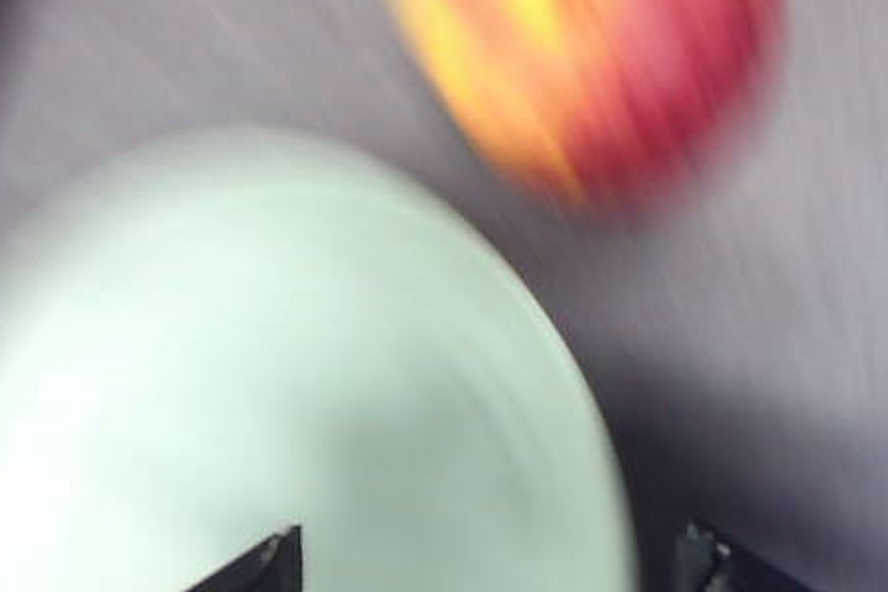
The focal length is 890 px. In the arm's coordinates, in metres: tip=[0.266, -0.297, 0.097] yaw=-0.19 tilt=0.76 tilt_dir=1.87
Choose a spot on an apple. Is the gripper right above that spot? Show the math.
Apple: at (591, 34)
Where the gripper would land: (658, 590)
Error right in the image: about 0.012 m, ignoring height (the point only appears left of the landing spot because of the viewpoint)
Error up in the image: about 0.102 m
Image right, in the arm's axes = (cos(yaw), sin(yaw)) = (cos(-0.19), sin(-0.19)) = (0.982, -0.189)
Image up, in the arm's axes = (-sin(yaw), cos(yaw)) = (0.189, 0.982)
Move = error right * image right + error up * image up = 0.012 * (0.982, -0.189) + 0.102 * (0.189, 0.982) = (0.031, 0.098) m
Goal = tip + move = (0.266, -0.297) + (0.031, 0.098) = (0.297, -0.199) m
Distance to move = sqrt(0.031^2 + 0.098^2) = 0.103 m
Lined up (within 0.02 m)? 0.103 >= 0.02, so no
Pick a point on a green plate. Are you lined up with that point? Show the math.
Green plate: at (245, 340)
Where the gripper would land: (658, 590)
Error right in the image: about -0.116 m
Error up in the image: about 0.075 m
Image right, in the arm's axes = (cos(yaw), sin(yaw)) = (cos(-0.19), sin(-0.19)) = (0.982, -0.189)
Image up, in the arm's axes = (-sin(yaw), cos(yaw)) = (0.189, 0.982)
Move = error right * image right + error up * image up = -0.116 * (0.982, -0.189) + 0.075 * (0.189, 0.982) = (-0.100, 0.096) m
Goal = tip + move = (0.266, -0.297) + (-0.100, 0.096) = (0.166, -0.201) m
Distance to move = sqrt((-0.100)^2 + 0.096^2) = 0.139 m
Lined up (within 0.02 m)? 0.139 >= 0.02, so no
